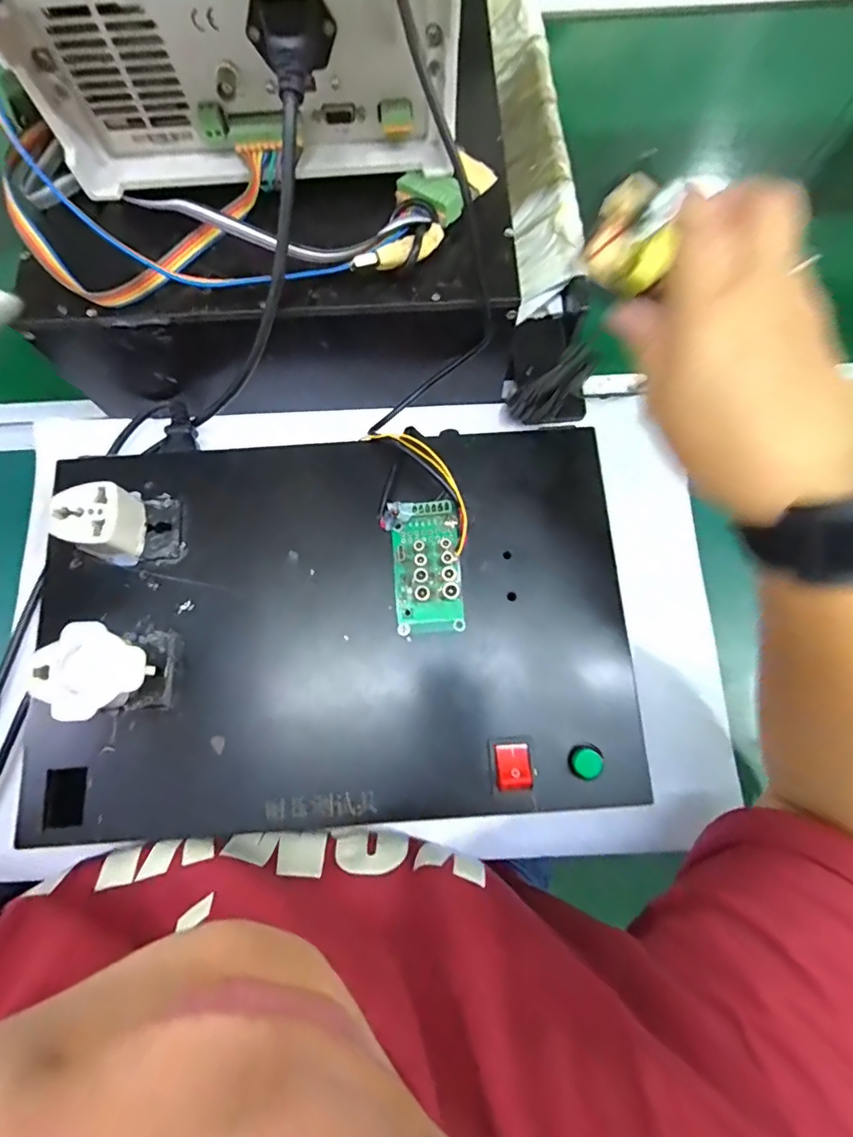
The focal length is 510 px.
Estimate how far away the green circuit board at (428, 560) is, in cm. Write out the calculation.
Opposite edges: (417, 503), (430, 633)
Physical size ~ 7.7 cm
Size in pixels = sqrt((430 - 417)**2 + (633 - 503)**2) = 131 px
Depth = focal length * physical size / size in pixels = 510 * 7.7 / 131 = 30.0 cm
